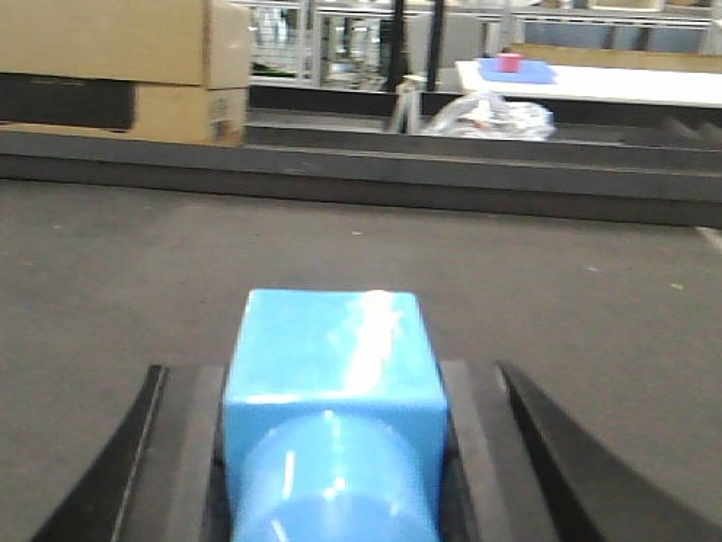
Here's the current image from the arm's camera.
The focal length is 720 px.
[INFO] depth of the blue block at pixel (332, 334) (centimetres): 11.3
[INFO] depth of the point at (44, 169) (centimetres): 107.9
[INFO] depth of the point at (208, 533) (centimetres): 8.3
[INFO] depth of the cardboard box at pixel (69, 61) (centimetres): 103.0
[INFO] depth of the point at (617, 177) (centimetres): 100.2
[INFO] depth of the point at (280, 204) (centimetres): 104.5
